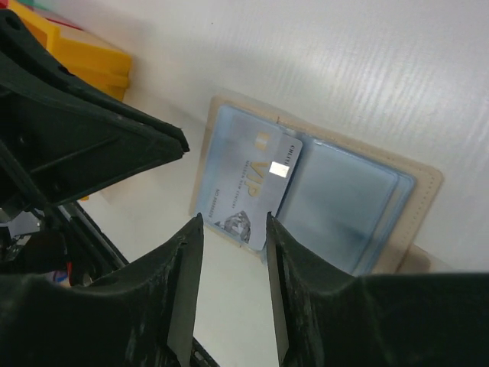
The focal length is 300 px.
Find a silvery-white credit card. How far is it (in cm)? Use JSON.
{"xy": [252, 157], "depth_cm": 22.5}
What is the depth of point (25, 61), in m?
0.159
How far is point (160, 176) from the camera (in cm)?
30.0
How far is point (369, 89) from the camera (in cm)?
17.0
